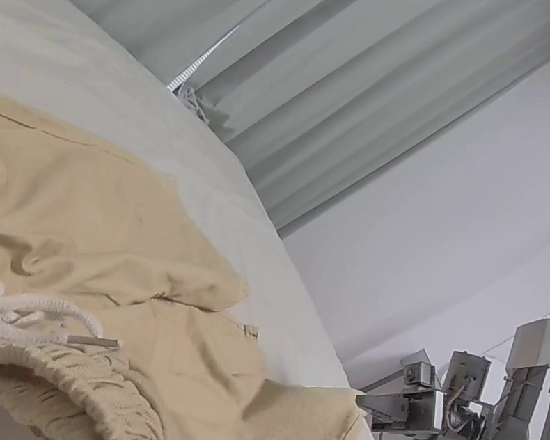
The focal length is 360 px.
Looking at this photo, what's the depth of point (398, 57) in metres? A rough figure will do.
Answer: 1.8
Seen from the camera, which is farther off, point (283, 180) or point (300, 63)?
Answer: point (283, 180)
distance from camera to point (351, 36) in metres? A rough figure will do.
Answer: 1.5
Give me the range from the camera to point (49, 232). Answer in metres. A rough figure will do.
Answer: 0.2
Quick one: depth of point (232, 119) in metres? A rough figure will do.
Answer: 1.6
